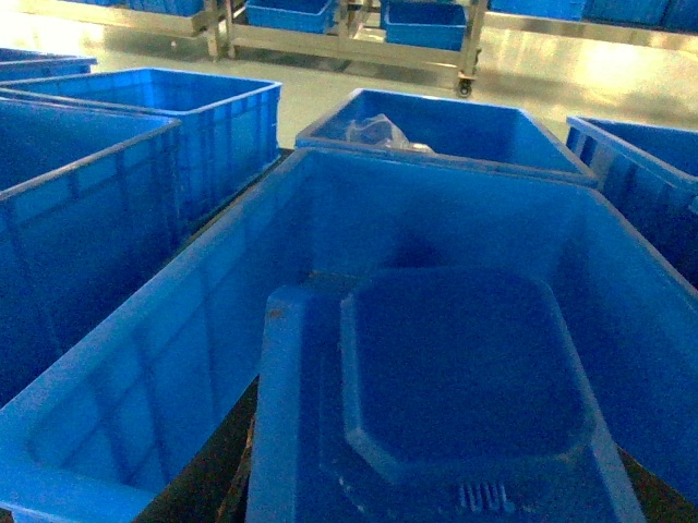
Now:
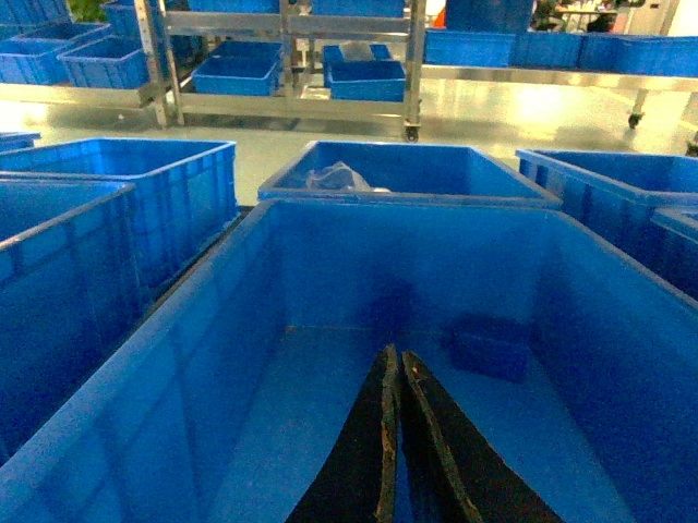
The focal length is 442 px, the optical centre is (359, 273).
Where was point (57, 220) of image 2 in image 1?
[109, 151]
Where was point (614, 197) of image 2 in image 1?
[657, 178]
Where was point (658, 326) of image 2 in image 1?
[661, 313]
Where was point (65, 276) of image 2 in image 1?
[114, 203]
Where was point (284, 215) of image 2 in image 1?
[318, 165]
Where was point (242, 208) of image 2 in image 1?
[283, 151]
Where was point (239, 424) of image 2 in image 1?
[258, 354]
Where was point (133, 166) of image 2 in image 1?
[182, 99]
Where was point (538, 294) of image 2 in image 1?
[558, 268]
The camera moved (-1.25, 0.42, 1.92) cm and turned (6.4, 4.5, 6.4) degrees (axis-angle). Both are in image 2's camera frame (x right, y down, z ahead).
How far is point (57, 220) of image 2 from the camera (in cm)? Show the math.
Match in image 1: (109, 151)
Lens distortion: small
Without the rotation = (109, 151) rotated by (-6.4, -4.5, -6.4) degrees = (57, 229)
Disparity in y = 229 - 220 = 9 px, too small to triangulate
Estimated depth: about 38.4 cm
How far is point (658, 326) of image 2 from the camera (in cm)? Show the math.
Match in image 1: (661, 313)
Lens distortion: small
Without the rotation = (661, 313) rotated by (-6.4, -4.5, -6.4) degrees = (621, 329)
Disparity in x = 621 - 658 = -37 px
Pixels from centre = 621 - 359 = 262 px
Depth = (focal length * move right - pixels from centre * move ahead) / disparity = (442 * (-1.25) - 262 * 1.92) / (-37) = (-552.5 - 503.04) / (-37) = -1055.54 / (-37) = 28.5 cm
